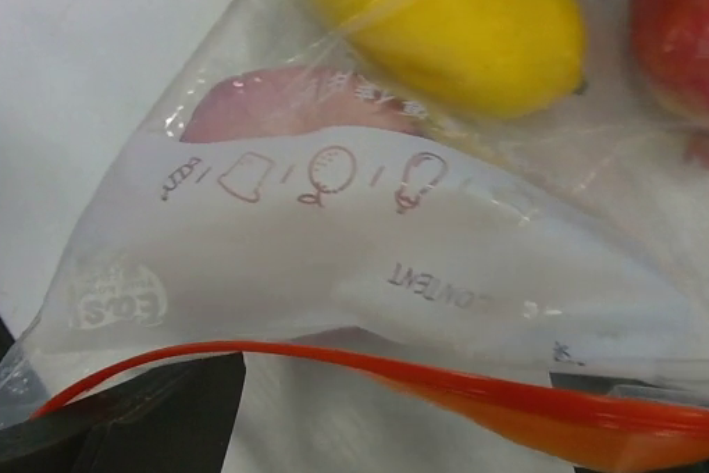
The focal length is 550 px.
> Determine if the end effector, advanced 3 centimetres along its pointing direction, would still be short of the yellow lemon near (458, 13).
yes
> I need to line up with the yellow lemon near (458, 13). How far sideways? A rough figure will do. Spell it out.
right by two centimetres
